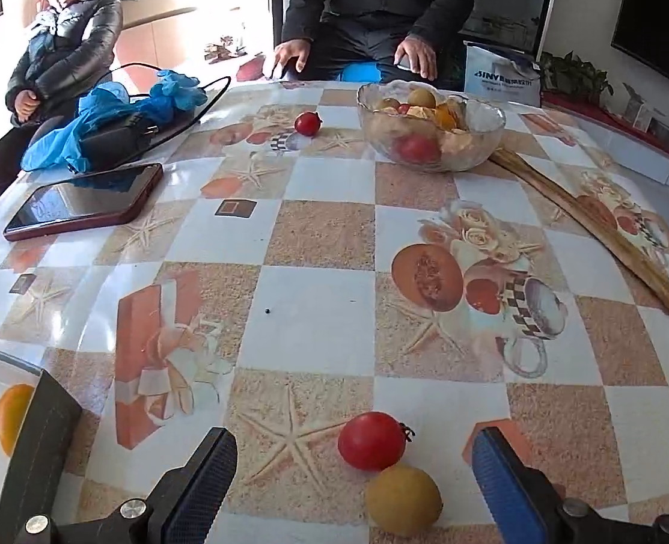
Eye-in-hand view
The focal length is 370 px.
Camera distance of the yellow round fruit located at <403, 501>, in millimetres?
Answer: ~101 millimetres
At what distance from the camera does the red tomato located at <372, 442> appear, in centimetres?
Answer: ~11.9 centimetres
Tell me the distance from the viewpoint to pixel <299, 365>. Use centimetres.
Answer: ~16.2 centimetres
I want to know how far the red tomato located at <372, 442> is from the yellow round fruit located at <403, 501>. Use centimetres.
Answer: ~2.4 centimetres
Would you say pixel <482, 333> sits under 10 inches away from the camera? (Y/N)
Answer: Y
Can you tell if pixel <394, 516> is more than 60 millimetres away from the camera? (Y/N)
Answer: Y
